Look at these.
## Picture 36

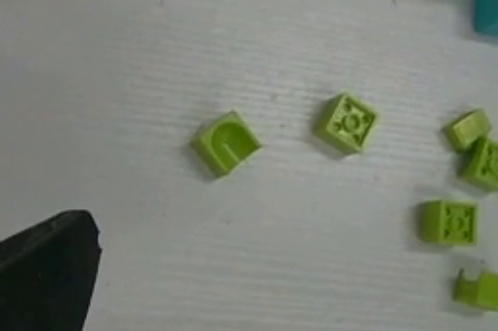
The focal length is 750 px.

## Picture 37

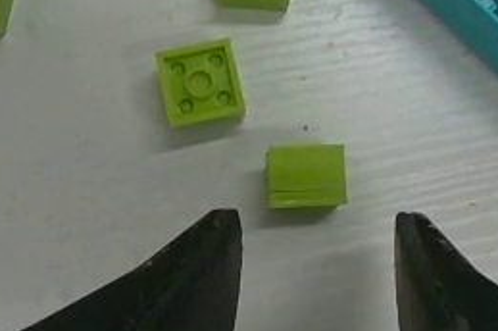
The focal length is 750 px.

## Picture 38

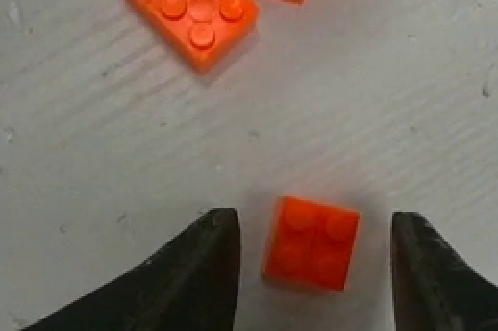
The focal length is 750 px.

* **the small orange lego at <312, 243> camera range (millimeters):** 146
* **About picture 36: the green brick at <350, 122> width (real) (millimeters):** 19
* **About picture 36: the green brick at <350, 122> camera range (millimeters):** 268
